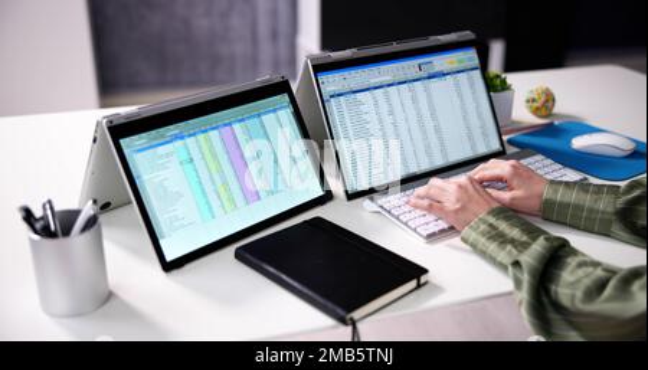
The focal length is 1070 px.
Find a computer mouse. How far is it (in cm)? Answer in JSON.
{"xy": [604, 144], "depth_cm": 142.8}
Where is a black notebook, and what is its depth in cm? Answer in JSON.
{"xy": [333, 268], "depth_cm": 112.4}
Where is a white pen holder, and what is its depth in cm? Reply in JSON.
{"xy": [71, 268], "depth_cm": 104.6}
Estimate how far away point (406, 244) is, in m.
1.196
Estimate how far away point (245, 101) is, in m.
1.223
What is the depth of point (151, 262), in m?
1.151
